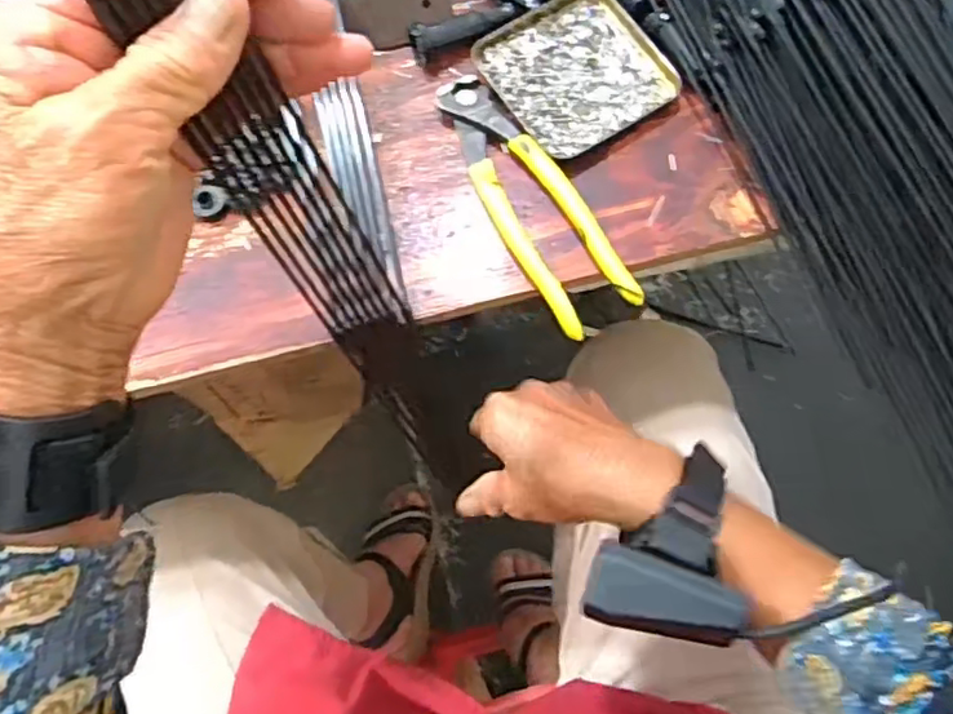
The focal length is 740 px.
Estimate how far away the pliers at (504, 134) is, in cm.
41.8
